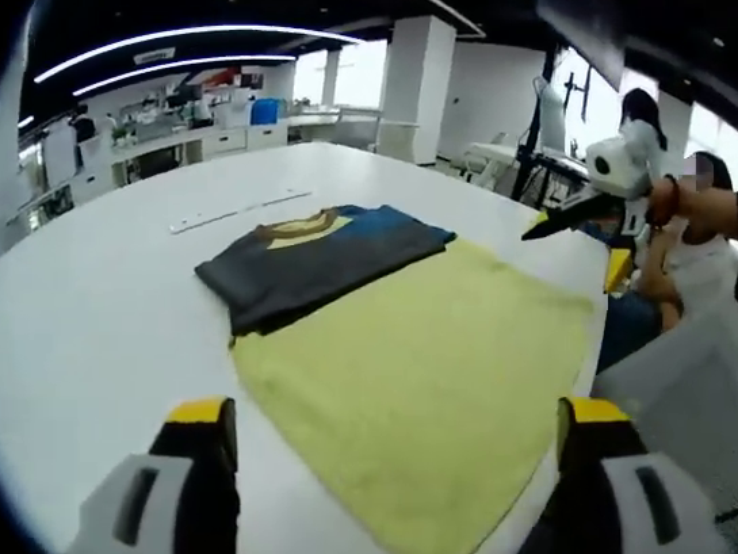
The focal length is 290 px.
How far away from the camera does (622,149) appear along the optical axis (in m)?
0.192

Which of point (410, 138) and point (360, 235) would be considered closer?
point (360, 235)

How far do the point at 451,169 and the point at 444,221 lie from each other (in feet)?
14.336

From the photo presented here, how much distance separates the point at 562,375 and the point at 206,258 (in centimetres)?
44.8

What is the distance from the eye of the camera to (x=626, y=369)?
7.47 inches

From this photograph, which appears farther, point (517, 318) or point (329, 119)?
point (329, 119)

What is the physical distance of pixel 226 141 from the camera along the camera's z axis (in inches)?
77.17

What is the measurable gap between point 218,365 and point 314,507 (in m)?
0.141

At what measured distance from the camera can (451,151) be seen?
193.50 inches

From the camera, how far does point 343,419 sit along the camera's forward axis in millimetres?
184

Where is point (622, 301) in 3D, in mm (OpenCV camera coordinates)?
(716, 66, 573)

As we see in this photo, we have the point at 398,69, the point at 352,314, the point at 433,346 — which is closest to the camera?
the point at 433,346

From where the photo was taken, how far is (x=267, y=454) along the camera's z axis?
6.15 inches

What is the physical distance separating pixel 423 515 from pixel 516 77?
551.4 centimetres

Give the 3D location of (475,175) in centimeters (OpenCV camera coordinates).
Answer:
(115.4, -112.5, 284.1)

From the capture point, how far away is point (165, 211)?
48.0 cm

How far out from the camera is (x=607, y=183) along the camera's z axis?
0.755ft

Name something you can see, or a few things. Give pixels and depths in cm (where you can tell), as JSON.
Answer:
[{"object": "white table", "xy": [83, 302]}, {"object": "folded garment", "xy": [320, 245], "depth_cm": 37.8}]
